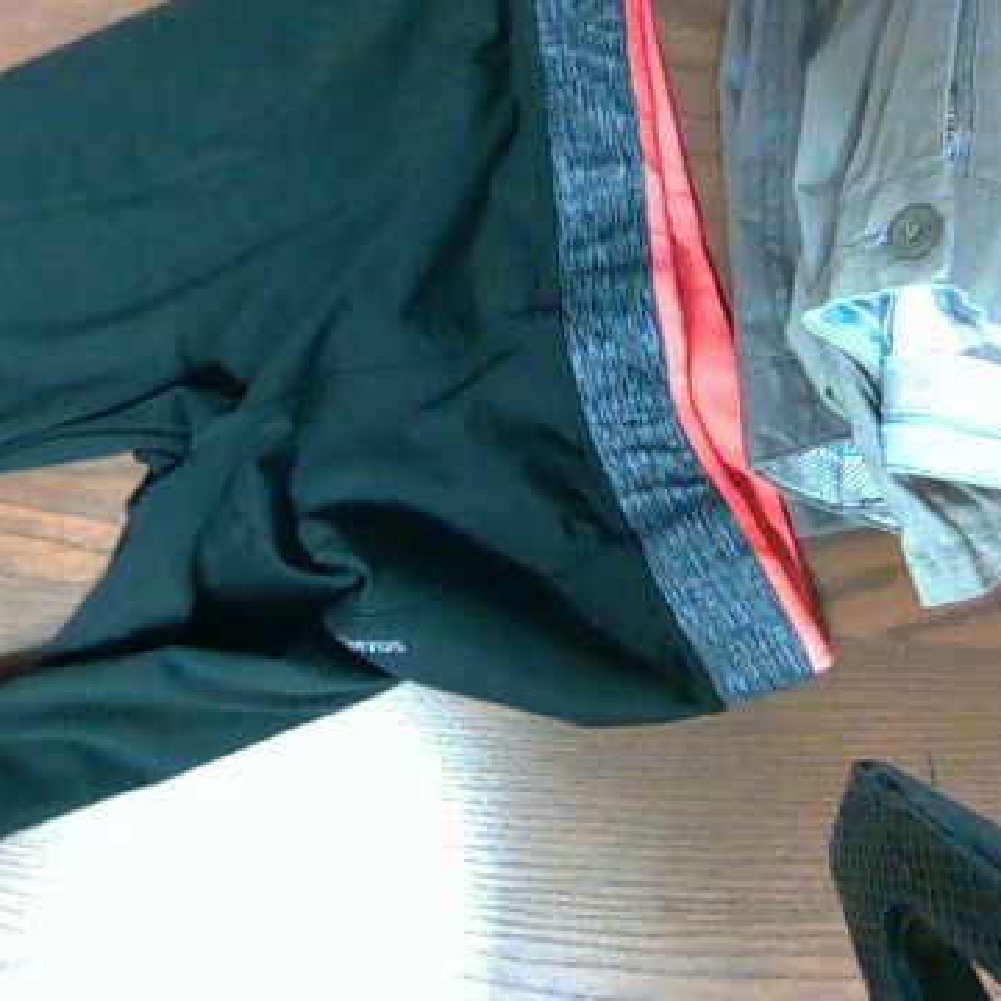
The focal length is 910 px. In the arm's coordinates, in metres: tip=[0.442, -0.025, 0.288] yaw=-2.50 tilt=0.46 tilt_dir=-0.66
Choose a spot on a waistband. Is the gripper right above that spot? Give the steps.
Waistband: pixel (663, 390)
Spot straight below the gripper: (481, 588)
Offset right in the image ~ 0.073 m
Offset up in the image ~ 0.083 m
Image right, in the arm's axes = (cos(yaw), sin(yaw)) = (cos(-2.50), sin(-2.50)) = (-0.801, -0.598)
Image up, in the arm's axes = (-sin(yaw), cos(yaw)) = (0.598, -0.801)
Move = offset right * image right + offset up * image up = 0.073 * (-0.801, -0.598) + 0.083 * (0.598, -0.801) = (-0.009, -0.110) m
Target = tip + move = (0.442, -0.025) + (-0.009, -0.110) = (0.433, -0.135) m
Length of the move = sqrt((-0.009)**2 + (-0.110)**2) = 0.110 m
Lined up (within 0.02 m)? 0.110 >= 0.02, so no
